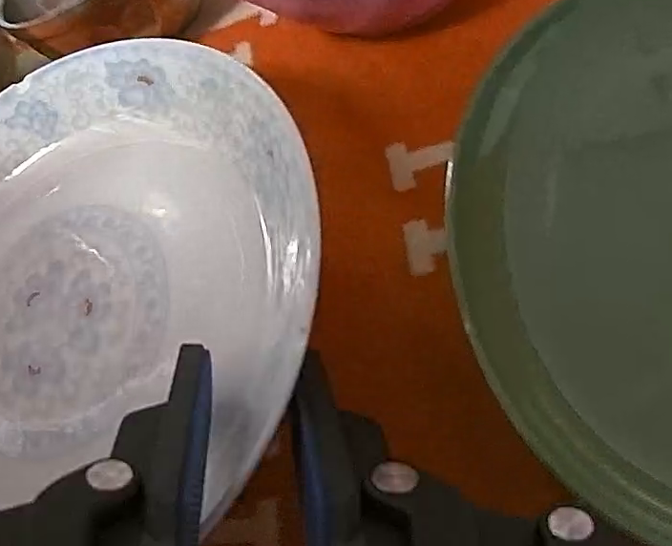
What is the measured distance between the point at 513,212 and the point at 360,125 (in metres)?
0.067

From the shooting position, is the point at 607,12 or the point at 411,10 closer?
the point at 607,12

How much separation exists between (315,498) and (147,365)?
0.073m

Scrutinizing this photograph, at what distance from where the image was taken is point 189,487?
7.8cm

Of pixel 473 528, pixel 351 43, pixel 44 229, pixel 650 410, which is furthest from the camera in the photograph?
pixel 351 43

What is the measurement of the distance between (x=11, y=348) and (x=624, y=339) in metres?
0.168

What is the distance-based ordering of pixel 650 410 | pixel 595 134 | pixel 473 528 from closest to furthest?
1. pixel 473 528
2. pixel 650 410
3. pixel 595 134

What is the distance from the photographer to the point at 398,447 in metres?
0.142

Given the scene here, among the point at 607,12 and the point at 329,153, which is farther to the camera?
the point at 329,153

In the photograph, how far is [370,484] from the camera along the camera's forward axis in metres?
0.079

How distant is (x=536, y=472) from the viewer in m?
0.129

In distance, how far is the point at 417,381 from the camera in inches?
5.84

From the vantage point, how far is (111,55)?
0.163m

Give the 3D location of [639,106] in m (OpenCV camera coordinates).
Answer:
(0.089, -0.045, 0.147)

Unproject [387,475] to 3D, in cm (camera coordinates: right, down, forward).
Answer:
(0.8, 2.9, 8.1)

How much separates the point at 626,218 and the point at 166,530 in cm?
12.8

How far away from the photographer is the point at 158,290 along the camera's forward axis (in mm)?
145

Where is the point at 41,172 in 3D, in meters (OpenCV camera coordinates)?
(-0.099, -0.033, 0.177)

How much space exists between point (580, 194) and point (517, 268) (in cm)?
2.8

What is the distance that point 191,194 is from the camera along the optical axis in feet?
0.497

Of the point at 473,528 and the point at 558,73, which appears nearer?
the point at 473,528

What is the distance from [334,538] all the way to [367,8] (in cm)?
15.3

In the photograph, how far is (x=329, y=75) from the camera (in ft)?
0.670
